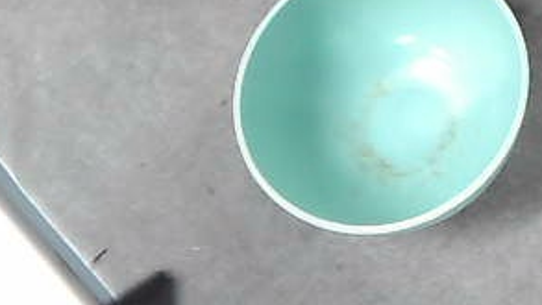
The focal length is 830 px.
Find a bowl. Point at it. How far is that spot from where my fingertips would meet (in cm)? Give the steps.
Where the fingertips would meet: at (383, 295), depth ≈ 12.3 cm
Bowl: at (381, 84), depth ≈ 38.4 cm
Forward = object depth − fingertip depth = 38.4 − 12.3 = 26.1 cm
Right of the fingertips ≈ 0.1 cm
Down from the fingertips ≈ -3.5 cm
Total distance = √(forward² + right² + down²) = √(26.1² + 0.1² + (-3.5)²) = 26.3 cm
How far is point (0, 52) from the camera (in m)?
0.45
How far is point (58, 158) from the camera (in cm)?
41.7
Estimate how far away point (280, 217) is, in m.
0.38
